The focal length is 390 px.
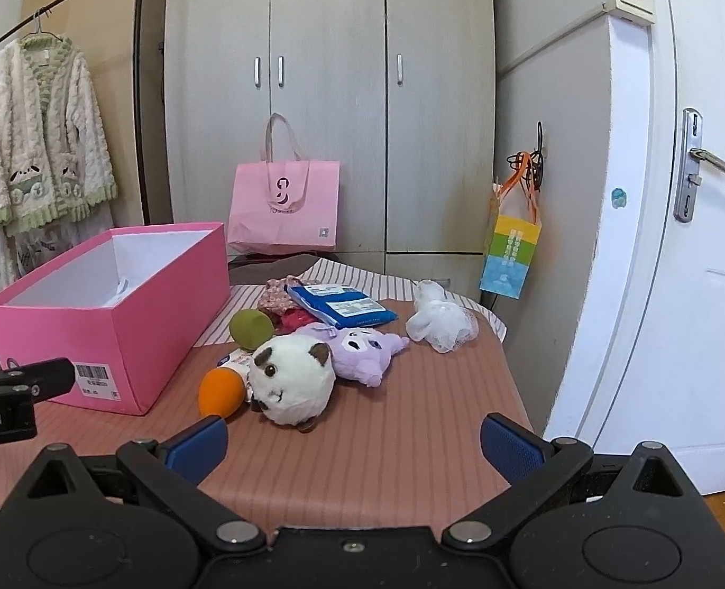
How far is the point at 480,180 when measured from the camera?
120.7 centimetres

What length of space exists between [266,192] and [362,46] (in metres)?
0.541

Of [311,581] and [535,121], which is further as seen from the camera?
[535,121]

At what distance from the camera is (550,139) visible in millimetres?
805

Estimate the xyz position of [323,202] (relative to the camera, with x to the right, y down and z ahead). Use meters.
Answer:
(-0.106, -0.258, 1.085)

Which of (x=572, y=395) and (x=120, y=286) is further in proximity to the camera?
(x=572, y=395)

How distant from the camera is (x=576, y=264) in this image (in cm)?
69.0

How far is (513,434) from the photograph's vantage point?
0.107 meters

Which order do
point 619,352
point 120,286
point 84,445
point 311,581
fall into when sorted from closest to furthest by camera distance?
1. point 311,581
2. point 84,445
3. point 120,286
4. point 619,352

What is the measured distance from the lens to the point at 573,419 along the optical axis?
74.9 cm

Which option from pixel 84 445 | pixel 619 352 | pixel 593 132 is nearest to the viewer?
pixel 84 445

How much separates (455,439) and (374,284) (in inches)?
14.32

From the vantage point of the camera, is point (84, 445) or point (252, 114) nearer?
point (84, 445)

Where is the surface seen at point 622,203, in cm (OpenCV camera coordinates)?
(46.0, -17.2, 57.8)

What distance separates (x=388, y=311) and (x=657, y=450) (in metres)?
0.426

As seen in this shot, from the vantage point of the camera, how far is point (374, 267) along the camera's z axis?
1.302 meters

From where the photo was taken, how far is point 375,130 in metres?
1.133

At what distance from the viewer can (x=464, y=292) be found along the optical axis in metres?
1.357

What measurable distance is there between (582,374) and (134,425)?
77.6 cm

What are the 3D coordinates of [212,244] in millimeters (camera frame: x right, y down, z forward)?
(-192, -68, 484)

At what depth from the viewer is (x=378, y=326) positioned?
48.3cm

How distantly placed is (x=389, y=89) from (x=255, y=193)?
20.24 inches

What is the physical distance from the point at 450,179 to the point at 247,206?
62.7cm
